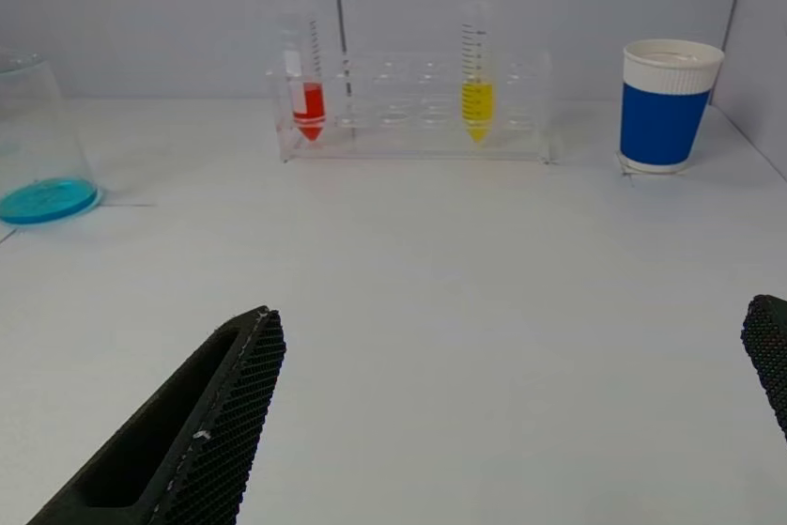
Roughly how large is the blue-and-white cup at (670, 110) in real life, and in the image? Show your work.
Physical size ≈ 10.9 cm
Endpoints: (668, 172), (674, 40)
Apparent size = √((674 − 668)² + (172 − 40)²) = 132 px
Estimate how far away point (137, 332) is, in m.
0.347
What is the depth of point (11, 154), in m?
0.416
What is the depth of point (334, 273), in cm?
39.7
